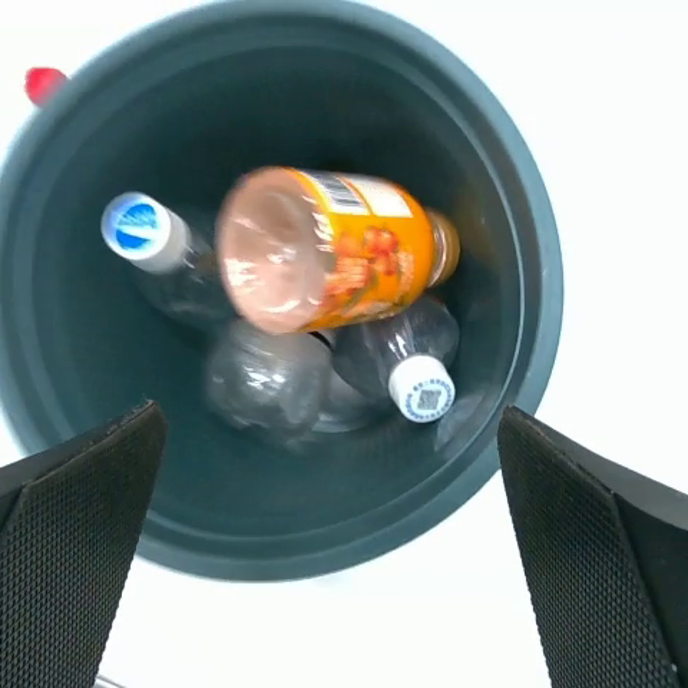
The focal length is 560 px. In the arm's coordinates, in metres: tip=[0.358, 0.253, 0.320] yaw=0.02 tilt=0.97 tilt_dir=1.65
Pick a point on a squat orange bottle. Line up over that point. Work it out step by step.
Squat orange bottle: pixel (318, 250)
Going straight down, the gripper lands at: (369, 405)
Error right in the picture: about -0.014 m
Error up in the picture: about 0.061 m
Picture right, in the arm's axes = (cos(yaw), sin(yaw)) = (cos(0.02), sin(0.02)) = (1.000, 0.020)
Picture up, in the arm's axes = (-sin(yaw), cos(yaw)) = (-0.020, 1.000)
Move = error right * picture right + error up * picture up = -0.014 * (1.000, 0.020) + 0.061 * (-0.020, 1.000) = (-0.015, 0.061) m
Target = tip + move = (0.358, 0.253) + (-0.015, 0.061) = (0.343, 0.314) m
Length of the move = sqrt((-0.015)^2 + 0.061^2) = 0.063 m
Lined up before moving (within 0.02 m)? 0.063 >= 0.02, so no
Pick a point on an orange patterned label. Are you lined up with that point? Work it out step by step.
Orange patterned label: pixel (373, 228)
Going straight down, the gripper lands at: (369, 405)
Error right in the picture: about 0.006 m
Error up in the picture: about 0.074 m
Picture right, in the arm's axes = (cos(yaw), sin(yaw)) = (cos(0.02), sin(0.02)) = (1.000, 0.020)
Picture up, in the arm's axes = (-sin(yaw), cos(yaw)) = (-0.020, 1.000)
Move = error right * picture right + error up * picture up = 0.006 * (1.000, 0.020) + 0.074 * (-0.020, 1.000) = (0.005, 0.074) m
Target = tip + move = (0.358, 0.253) + (0.005, 0.074) = (0.363, 0.327) m
Length of the move = sqrt(0.005^2 + 0.074^2) = 0.074 m
Lined up (within 0.02 m)? 0.074 >= 0.02, so no
